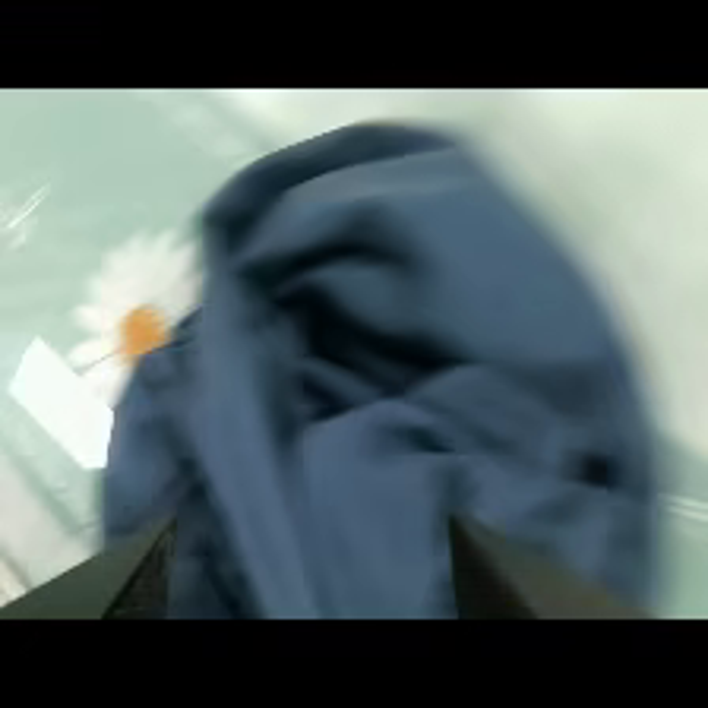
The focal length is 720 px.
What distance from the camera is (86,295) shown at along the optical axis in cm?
47.5

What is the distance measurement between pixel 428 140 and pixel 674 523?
0.200m

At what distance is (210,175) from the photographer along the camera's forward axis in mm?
417

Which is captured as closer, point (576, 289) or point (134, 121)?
point (576, 289)

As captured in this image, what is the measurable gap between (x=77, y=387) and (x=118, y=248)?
0.323 ft

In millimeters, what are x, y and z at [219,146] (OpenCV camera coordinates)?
(-50, -140, 412)

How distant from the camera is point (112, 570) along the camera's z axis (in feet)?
0.508

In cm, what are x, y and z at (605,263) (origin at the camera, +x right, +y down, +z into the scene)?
(12.9, -5.6, 31.3)

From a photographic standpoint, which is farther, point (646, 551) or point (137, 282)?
point (137, 282)

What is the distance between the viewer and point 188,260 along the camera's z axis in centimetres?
43.0

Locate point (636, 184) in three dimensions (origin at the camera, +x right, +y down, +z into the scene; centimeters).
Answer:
(13.8, -8.8, 30.5)

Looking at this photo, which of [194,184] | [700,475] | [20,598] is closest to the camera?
[20,598]

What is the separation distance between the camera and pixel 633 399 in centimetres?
30.6

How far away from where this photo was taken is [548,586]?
0.480ft

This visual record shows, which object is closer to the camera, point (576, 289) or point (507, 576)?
point (507, 576)

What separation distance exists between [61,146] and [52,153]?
0.010 m

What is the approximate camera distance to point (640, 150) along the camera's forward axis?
0.995ft

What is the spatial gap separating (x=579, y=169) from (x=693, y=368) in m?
0.098

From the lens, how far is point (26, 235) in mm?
502

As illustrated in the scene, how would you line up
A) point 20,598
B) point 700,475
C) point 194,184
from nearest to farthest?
1. point 20,598
2. point 700,475
3. point 194,184

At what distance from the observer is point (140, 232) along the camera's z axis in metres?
0.447

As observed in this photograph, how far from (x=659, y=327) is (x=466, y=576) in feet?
0.586
